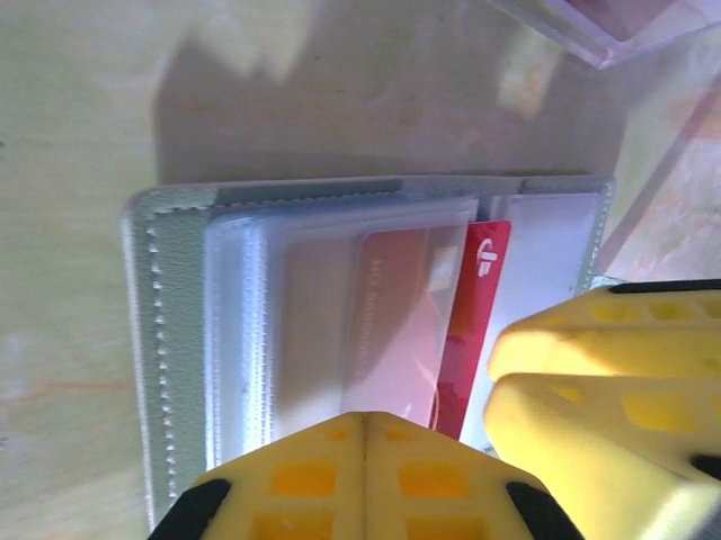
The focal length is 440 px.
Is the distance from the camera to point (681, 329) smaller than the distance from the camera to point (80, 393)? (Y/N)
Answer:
N
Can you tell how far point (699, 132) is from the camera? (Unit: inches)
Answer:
8.2 inches
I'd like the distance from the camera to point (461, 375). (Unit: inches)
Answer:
4.9 inches
